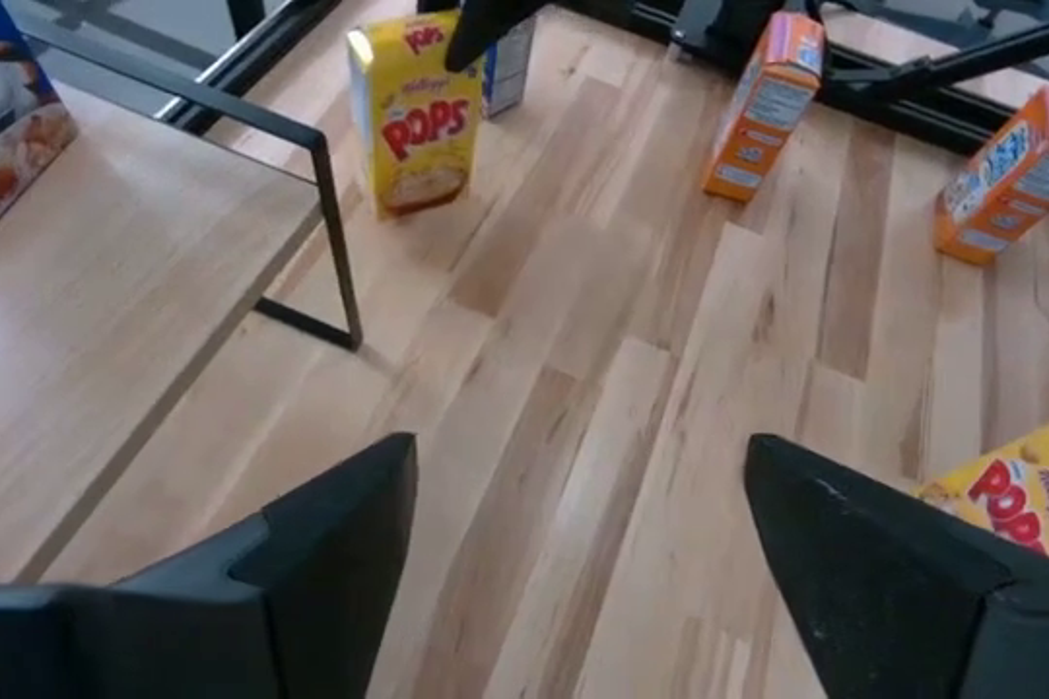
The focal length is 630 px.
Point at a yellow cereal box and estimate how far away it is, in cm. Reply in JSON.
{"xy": [414, 99], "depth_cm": 37.8}
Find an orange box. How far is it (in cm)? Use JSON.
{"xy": [1044, 154], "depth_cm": 44.7}
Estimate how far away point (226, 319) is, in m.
0.256
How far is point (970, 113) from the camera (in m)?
0.624
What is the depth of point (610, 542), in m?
0.380
